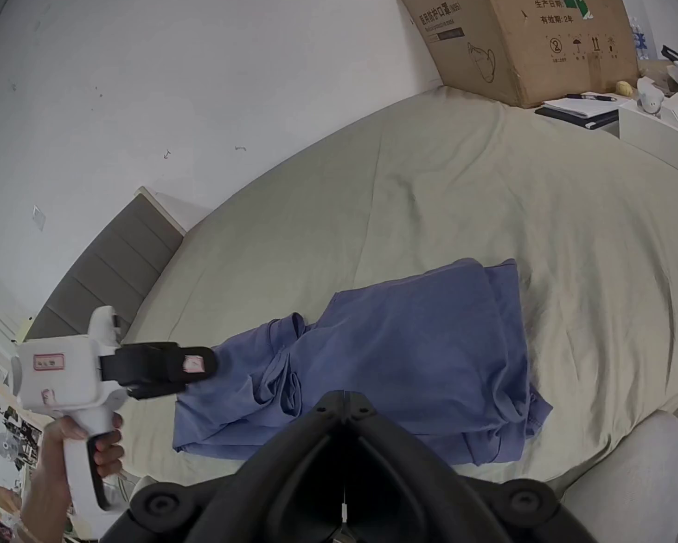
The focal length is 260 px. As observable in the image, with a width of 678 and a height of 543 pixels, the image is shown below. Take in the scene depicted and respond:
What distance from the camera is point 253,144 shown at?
3.535 feet

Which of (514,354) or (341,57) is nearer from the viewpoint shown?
(514,354)

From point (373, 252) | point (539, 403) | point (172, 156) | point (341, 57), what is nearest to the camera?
point (539, 403)

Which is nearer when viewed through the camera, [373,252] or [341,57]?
[373,252]

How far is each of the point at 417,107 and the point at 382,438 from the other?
950 millimetres

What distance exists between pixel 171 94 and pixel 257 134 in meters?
0.474

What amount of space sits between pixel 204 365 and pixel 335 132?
104.3cm

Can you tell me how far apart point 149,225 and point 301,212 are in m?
1.038

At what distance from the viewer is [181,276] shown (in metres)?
0.779

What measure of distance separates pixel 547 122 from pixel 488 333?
19.51 inches

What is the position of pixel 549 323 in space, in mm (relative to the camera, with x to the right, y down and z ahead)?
(178, 42, 174)

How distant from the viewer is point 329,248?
0.413 m

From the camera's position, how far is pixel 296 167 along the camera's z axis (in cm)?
90.0

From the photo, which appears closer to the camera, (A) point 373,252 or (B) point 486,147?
(A) point 373,252

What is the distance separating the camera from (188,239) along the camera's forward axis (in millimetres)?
1159

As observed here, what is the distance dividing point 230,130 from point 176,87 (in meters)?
0.352

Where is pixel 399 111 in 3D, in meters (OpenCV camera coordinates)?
(0.211, -0.571, 0.816)

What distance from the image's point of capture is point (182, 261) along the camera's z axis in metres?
0.900

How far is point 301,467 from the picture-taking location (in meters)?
0.057

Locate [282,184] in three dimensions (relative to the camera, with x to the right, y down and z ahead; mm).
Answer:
(-188, -291, 835)

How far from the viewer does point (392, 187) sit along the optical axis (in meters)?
0.447

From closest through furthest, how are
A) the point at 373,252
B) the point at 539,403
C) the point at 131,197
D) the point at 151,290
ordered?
the point at 539,403 < the point at 373,252 < the point at 151,290 < the point at 131,197

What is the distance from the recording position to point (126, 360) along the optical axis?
171mm
